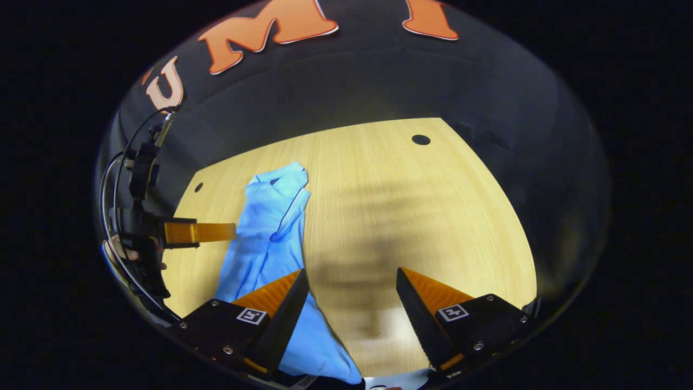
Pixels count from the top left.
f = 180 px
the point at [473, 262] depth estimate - 22 cm
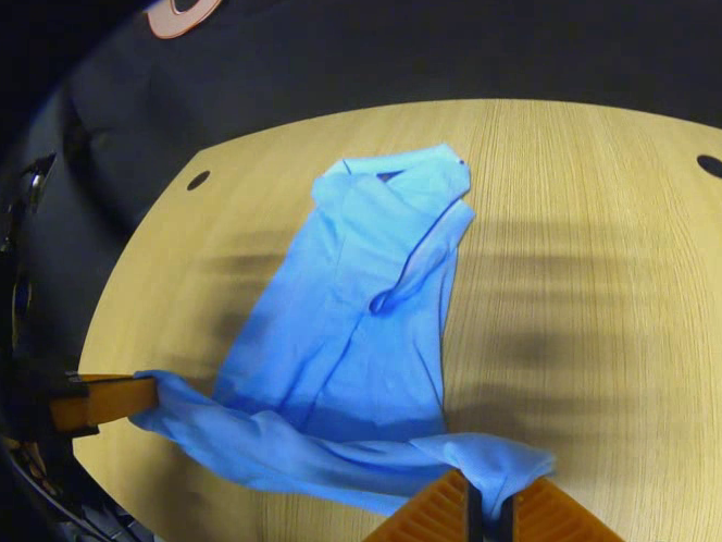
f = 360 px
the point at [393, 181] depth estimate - 40 cm
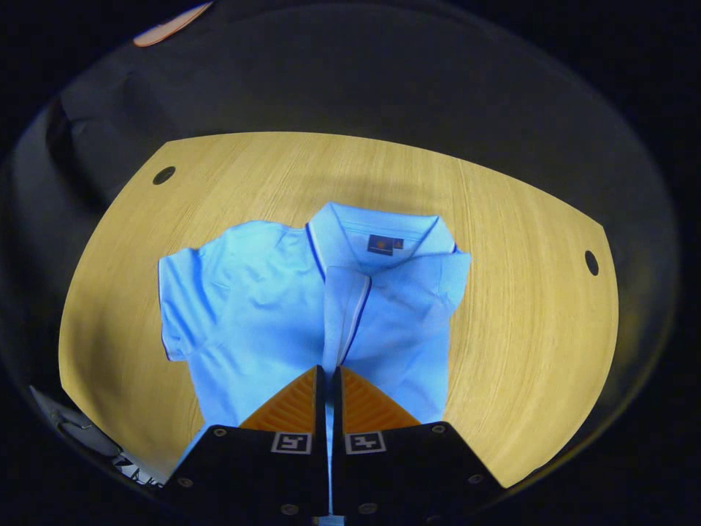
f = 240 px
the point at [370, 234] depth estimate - 27 cm
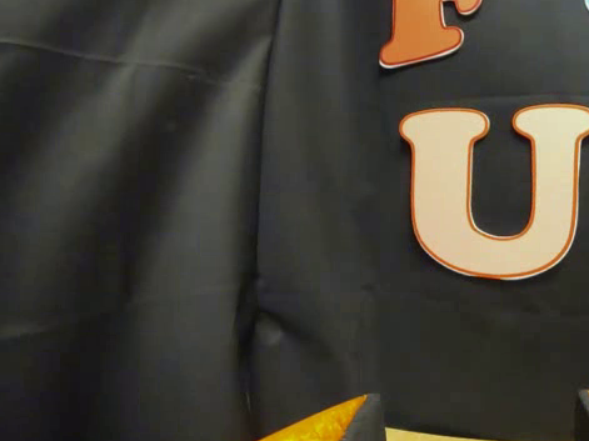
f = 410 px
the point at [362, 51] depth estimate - 76 cm
